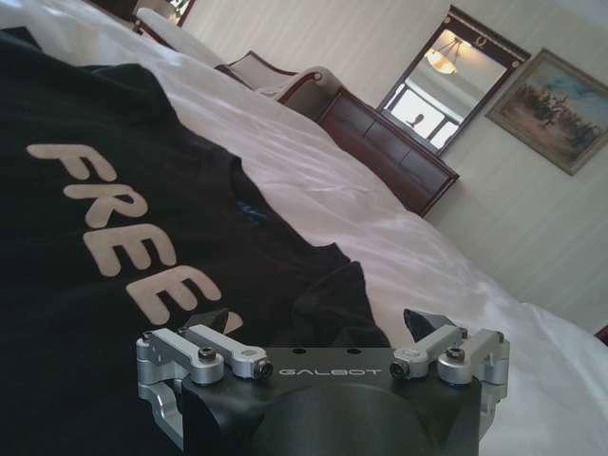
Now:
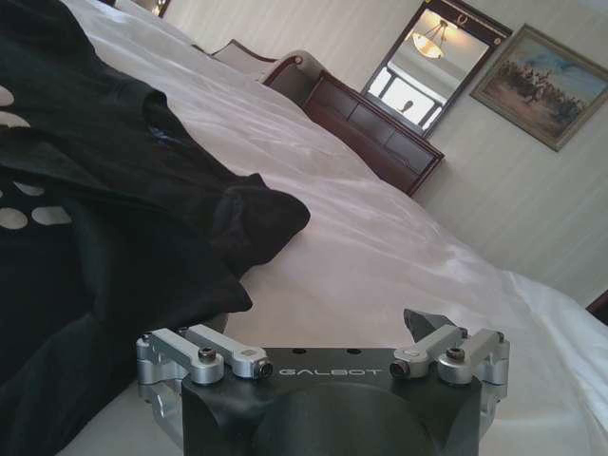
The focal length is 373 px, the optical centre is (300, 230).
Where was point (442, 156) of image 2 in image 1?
[457, 176]
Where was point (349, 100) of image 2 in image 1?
[366, 116]
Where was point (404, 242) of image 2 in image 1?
[450, 294]
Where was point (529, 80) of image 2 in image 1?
[546, 103]
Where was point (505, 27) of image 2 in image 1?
[524, 50]
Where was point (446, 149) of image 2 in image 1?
[460, 169]
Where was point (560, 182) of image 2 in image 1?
[573, 206]
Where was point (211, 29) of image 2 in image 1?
[229, 39]
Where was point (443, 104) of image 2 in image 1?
[457, 122]
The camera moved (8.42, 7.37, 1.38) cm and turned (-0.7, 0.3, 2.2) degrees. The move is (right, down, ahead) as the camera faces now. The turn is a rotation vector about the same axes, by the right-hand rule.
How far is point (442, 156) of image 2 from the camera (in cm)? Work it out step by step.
Match in image 1: (457, 176)
Lens distortion: small
Without the rotation = (457, 176) rotated by (0.7, -0.3, -2.2) degrees = (453, 166)
Disparity in x = 453 - 442 = 11 px
Pixels from centre = 453 - 300 = 153 px
Depth = (focal length * move right - pixels from centre * move ahead) / disparity = (373 * 8.42 - 153 * 1.38) / 11 = (3140.66 - 211.14) / 11 = 2929.52 / 11 = 266.3 cm
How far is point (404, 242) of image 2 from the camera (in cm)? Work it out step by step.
Match in image 1: (450, 294)
Lens distortion: small
Without the rotation = (450, 294) rotated by (0.7, -0.3, -2.2) degrees = (450, 283)
Disparity in x = 450 - 404 = 46 px
Pixels from centre = 450 - 300 = 150 px
Depth = (focal length * move right - pixels from centre * move ahead) / disparity = (373 * 8.42 - 150 * 1.38) / 46 = (3140.66 - 207) / 46 = 2933.66 / 46 = 63.8 cm
